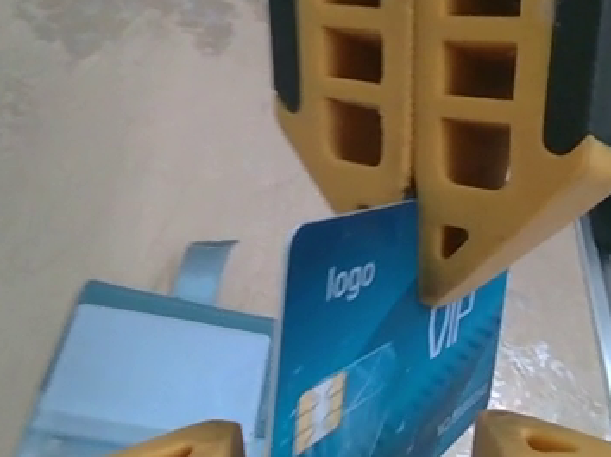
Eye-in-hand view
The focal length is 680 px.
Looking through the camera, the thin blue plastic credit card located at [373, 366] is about 9.9 centimetres away.
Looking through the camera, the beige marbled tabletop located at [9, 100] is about 41.2 centimetres away.
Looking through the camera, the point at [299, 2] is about 10.2 centimetres away.
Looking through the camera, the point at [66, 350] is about 32.5 centimetres away.
